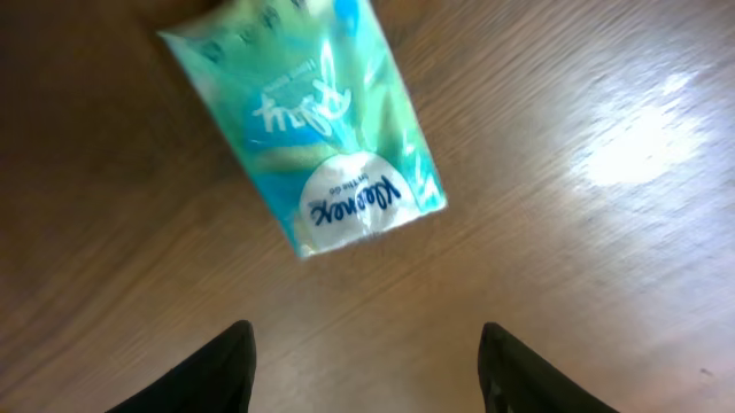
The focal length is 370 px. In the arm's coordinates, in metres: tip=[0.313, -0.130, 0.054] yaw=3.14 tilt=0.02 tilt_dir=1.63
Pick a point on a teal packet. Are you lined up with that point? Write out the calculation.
Teal packet: at (287, 62)
Where the gripper would land: (364, 226)
Error right in the image ≈ -0.021 m
Error up in the image ≈ 0.064 m
Image right, in the arm's axes = (cos(yaw), sin(yaw)) = (cos(3.14), sin(3.14)) = (-1.000, 0.002)
Image up, in the arm's axes = (-sin(yaw), cos(yaw)) = (-0.002, -1.000)
Move = error right × image right + error up × image up = -0.021 × (-1.000, 0.002) + 0.064 × (-0.002, -1.000) = (0.021, -0.064) m
Goal = tip + move = (0.313, -0.130) + (0.021, -0.064) = (0.334, -0.194) m
Length of the move = √(0.021² + (-0.064)²) = 0.067 m
Lined up (within 0.02 m)? 0.067 ≥ 0.02, so no
